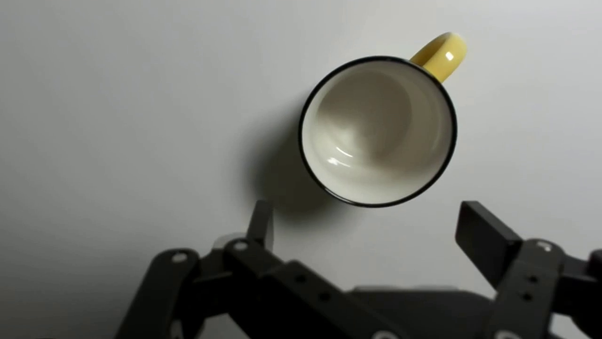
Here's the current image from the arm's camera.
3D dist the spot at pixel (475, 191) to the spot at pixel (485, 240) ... 0.194 m
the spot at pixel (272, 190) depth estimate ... 0.330 m
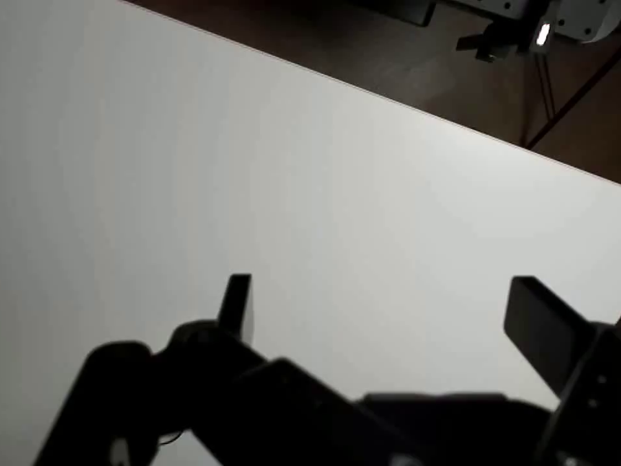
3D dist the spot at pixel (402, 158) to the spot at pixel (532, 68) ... 1.011 m
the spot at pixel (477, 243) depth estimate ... 0.635 m
